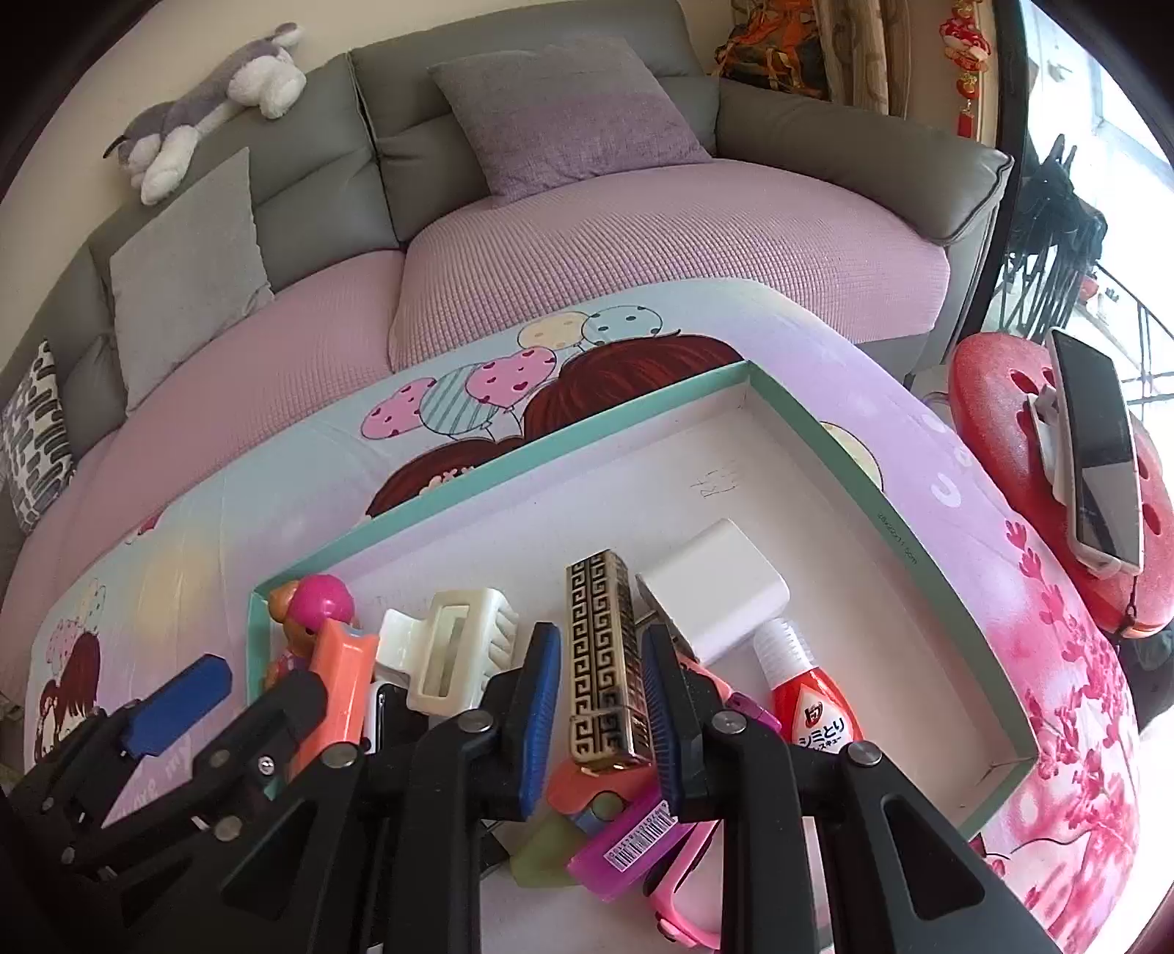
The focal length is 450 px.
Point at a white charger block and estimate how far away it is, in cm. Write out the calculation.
Position in the image: (720, 588)
Edges: (685, 545), (745, 638)
Size in pixels = sqrt((745 - 685)**2 + (638 - 545)**2) = 111 px
True size ~ 4.0 cm
Distance from the camera = focal length * true size / size in pixels = 450 * 4.0 / 111 = 16.2 cm
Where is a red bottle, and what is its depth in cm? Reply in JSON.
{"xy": [815, 705], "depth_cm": 12.9}
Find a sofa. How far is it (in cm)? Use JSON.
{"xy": [661, 243], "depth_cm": 40.0}
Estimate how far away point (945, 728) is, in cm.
12.6
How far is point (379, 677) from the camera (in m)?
0.153
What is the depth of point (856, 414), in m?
0.218
